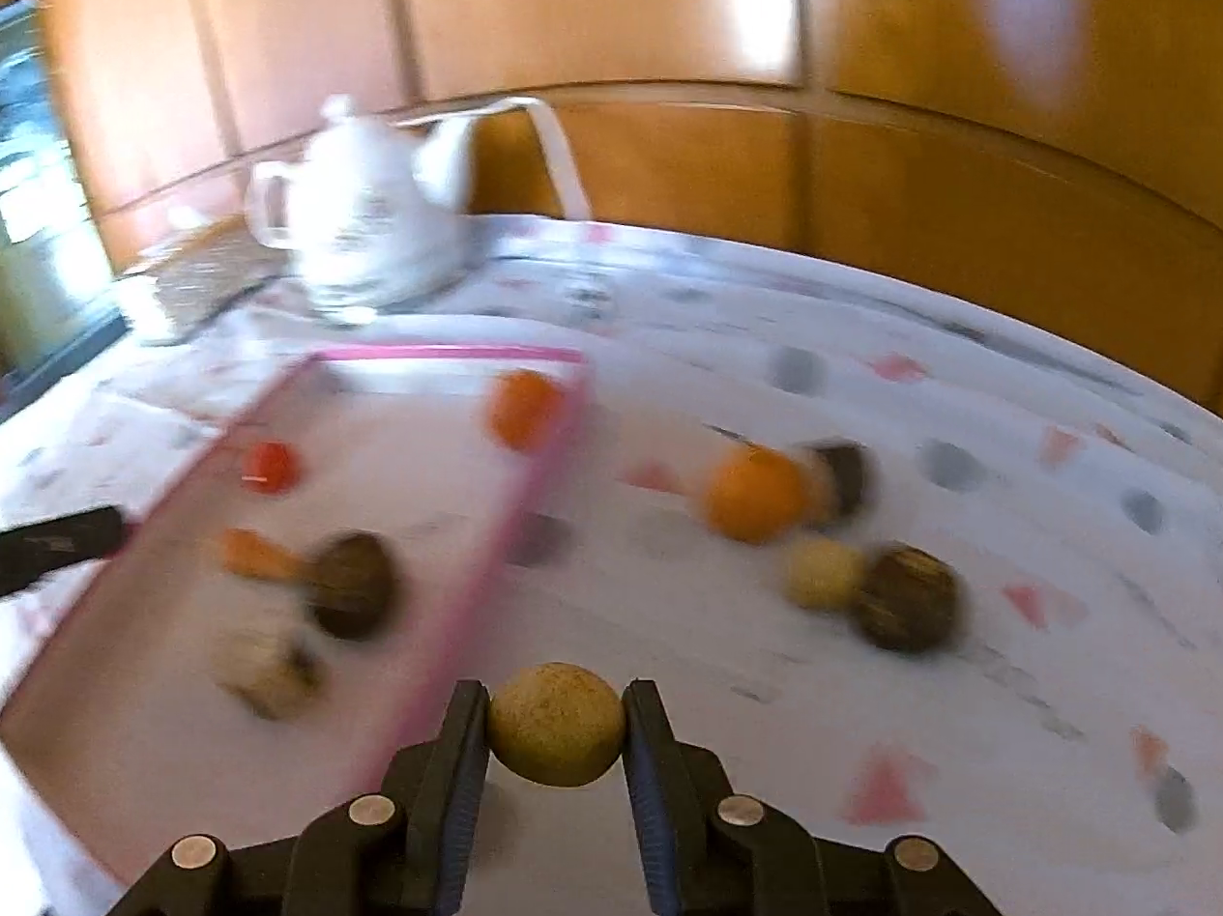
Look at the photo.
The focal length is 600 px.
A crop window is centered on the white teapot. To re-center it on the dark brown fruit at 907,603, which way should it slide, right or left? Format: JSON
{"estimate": "right"}
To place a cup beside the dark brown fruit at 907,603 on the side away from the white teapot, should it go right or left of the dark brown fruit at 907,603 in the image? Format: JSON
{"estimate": "right"}
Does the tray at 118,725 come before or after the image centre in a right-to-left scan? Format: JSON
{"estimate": "after"}
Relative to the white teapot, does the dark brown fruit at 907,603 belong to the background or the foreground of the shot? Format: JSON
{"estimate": "the foreground"}
